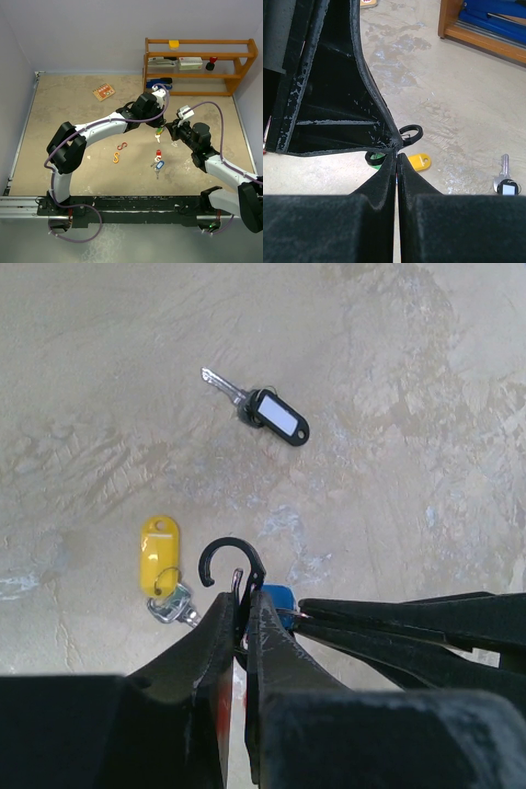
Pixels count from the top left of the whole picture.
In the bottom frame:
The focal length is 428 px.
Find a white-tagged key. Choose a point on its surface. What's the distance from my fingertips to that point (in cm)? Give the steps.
Where the fingertips would meet: at (244, 601), depth ≈ 14.8 cm
White-tagged key: at (273, 416), depth ≈ 28.2 cm
Forward = object depth − fingertip depth = 28.2 − 14.8 = 13.4 cm
Right of the fingertips ≈ 1.1 cm
Down from the fingertips ≈ -9.9 cm
Total distance = √(forward² + right² + down²) = √(13.4² + 1.1² + (-9.9)²) = 16.7 cm
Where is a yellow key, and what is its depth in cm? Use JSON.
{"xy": [160, 553], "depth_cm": 25.3}
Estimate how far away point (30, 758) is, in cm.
2.9
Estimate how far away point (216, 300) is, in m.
0.281
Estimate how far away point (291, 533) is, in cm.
28.9
